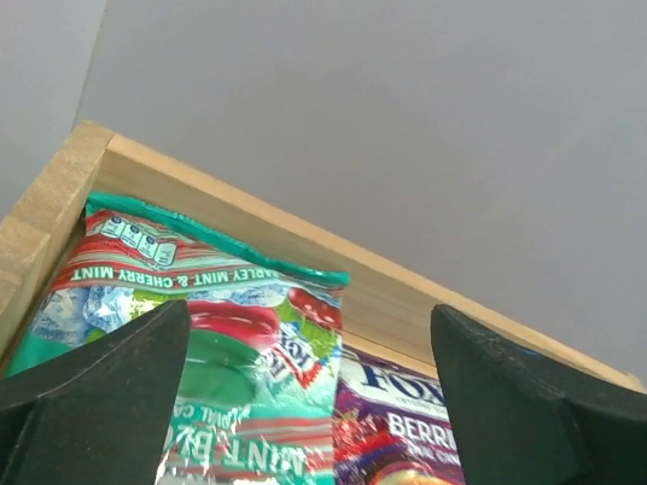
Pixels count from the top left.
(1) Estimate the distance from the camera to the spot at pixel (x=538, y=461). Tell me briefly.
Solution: Estimated at 79 mm.
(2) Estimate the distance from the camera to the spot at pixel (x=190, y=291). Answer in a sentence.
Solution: It's 200 mm away.
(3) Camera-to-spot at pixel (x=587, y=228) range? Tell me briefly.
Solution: About 410 mm from the camera.
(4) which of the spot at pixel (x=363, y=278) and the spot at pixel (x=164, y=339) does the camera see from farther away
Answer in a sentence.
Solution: The spot at pixel (x=363, y=278) is farther.
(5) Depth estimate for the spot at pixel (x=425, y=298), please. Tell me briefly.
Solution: 266 mm, roughly.
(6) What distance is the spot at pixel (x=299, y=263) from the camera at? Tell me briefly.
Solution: Around 247 mm.
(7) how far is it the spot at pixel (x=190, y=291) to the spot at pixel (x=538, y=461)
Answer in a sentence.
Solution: My estimate is 154 mm.
